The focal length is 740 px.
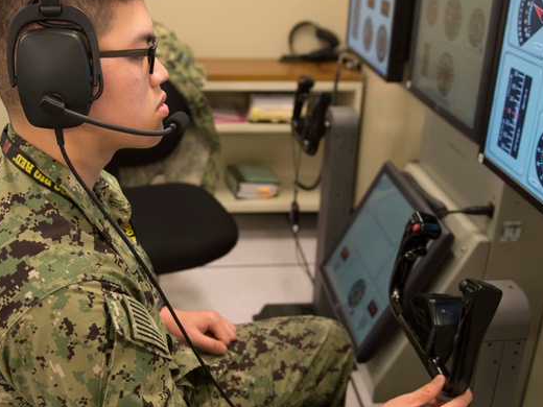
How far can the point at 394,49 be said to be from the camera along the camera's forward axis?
1987 millimetres

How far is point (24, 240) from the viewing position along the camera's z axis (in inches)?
36.8

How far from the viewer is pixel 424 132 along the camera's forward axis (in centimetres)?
200

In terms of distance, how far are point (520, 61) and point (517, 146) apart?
152mm

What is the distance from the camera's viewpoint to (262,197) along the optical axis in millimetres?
3201

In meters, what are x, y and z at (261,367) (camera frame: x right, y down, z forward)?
(-0.02, 0.31, 1.39)

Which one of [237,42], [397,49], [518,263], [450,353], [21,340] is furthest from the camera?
[237,42]

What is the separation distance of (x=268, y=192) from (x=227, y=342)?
1.80m

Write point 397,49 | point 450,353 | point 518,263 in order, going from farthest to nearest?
1. point 397,49
2. point 518,263
3. point 450,353

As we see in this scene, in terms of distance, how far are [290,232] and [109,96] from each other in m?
2.30

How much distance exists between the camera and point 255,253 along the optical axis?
3090 millimetres

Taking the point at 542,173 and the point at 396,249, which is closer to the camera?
the point at 542,173

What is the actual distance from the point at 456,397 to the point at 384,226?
2.96ft

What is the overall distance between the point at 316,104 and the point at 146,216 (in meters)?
0.60

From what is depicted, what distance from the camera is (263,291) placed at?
277cm

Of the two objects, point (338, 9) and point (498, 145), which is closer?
point (498, 145)

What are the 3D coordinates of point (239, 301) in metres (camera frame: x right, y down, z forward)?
(-0.12, 0.36, 2.69)

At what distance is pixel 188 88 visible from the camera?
8.01ft

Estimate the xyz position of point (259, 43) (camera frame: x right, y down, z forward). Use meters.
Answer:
(-0.05, -0.70, 3.23)

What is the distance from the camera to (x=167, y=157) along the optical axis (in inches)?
101

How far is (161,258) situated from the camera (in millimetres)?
1987

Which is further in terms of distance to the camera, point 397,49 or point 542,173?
point 397,49

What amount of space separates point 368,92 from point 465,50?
147cm
